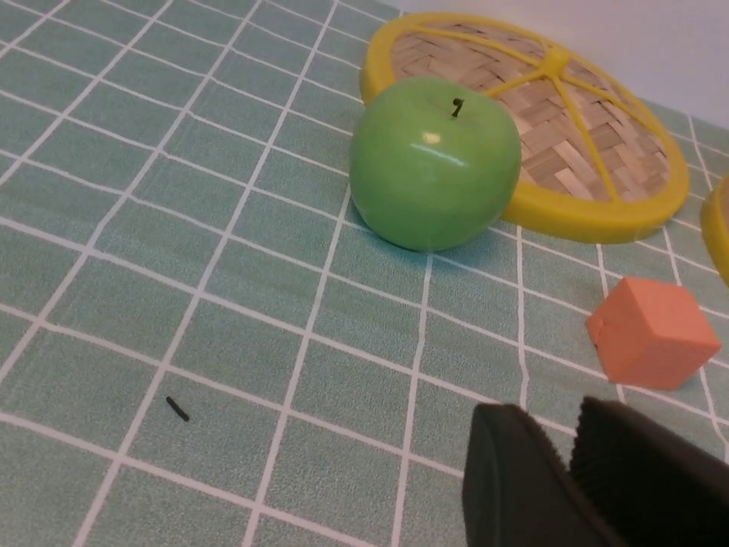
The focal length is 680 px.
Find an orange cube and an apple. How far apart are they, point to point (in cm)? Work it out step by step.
Orange cube: pixel (651, 343), depth: about 29.3 cm
Apple: pixel (434, 162), depth: about 29.0 cm
Offset across the image: about 12.0 cm
Depth offset = 29.3 - 29.0 = 0.3 cm
Straight-line distance = sqrt(offset across the image^2 + depth offset^2) = sqrt(12.0^2 + 0.3^2) = 12.0 cm
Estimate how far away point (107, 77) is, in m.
0.365
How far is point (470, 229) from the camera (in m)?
0.310
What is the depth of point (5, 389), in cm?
22.8
